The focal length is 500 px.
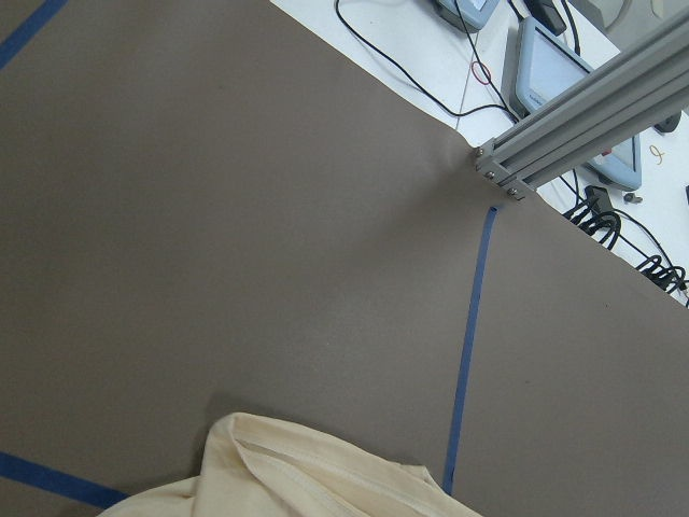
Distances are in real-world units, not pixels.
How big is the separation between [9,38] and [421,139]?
1.108 ft

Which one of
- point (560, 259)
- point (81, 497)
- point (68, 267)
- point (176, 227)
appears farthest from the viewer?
point (560, 259)

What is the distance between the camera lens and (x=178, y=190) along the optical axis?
1.123 ft

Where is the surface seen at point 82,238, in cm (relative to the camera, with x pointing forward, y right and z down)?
(30.0, -15.8, -1.3)

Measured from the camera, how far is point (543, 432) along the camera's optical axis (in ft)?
1.455

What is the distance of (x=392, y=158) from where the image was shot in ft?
1.508

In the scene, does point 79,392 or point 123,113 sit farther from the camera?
point 123,113

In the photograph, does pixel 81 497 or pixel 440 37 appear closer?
pixel 81 497

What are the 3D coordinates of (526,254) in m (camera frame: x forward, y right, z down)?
(0.514, 0.188, -0.006)

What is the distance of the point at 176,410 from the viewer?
296 mm

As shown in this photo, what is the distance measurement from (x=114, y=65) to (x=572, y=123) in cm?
37.2

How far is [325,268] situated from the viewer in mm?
383

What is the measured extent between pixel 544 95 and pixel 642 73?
1.507ft

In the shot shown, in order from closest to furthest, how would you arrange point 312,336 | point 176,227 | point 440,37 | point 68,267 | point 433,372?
point 68,267
point 176,227
point 312,336
point 433,372
point 440,37

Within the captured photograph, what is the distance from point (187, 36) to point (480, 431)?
39.1 cm

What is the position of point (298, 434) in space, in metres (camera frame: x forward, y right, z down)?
(0.317, -0.029, 0.110)

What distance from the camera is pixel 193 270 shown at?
0.329 m

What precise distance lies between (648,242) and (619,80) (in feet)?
1.909

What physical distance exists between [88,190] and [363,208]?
0.681 ft

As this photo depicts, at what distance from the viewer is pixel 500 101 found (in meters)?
0.781

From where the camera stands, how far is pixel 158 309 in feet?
1.015

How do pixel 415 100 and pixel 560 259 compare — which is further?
pixel 415 100

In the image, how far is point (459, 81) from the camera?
745mm
